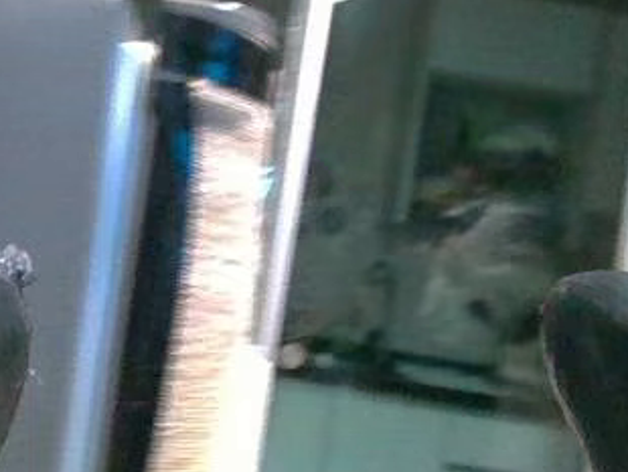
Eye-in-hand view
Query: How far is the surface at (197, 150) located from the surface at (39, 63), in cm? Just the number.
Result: 5.0
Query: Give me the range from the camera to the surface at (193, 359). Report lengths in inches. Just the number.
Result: 9.4
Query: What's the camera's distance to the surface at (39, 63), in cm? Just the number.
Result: 21.2
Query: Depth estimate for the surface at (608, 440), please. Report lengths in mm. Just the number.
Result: 88
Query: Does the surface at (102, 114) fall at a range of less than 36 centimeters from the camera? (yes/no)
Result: Yes.
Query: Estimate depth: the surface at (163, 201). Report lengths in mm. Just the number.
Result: 229
